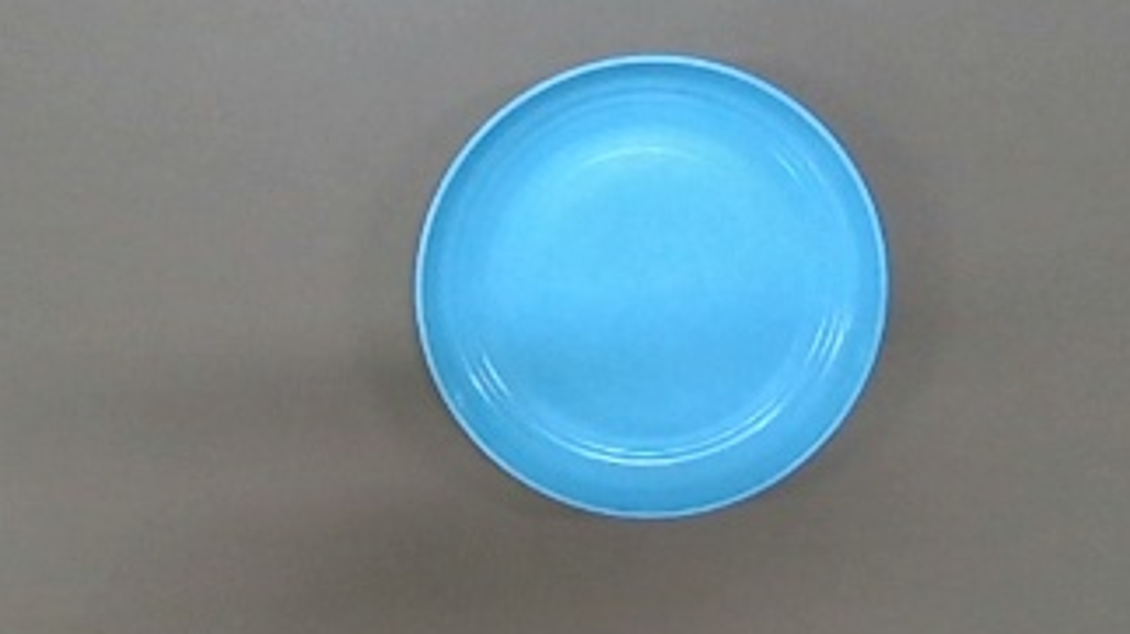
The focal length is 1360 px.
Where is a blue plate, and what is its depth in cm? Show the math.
Pixel: (648, 246)
Edges: (418, 287), (886, 287)
Size in pixels = 886 - 418 = 468 px
True size ≈ 19.6 cm
Depth = focal length · true size / size in pixels = 1360 · 19.6 / 468 = 57.0 cm
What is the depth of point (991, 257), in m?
0.589
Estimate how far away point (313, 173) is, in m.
0.588
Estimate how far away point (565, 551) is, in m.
0.615
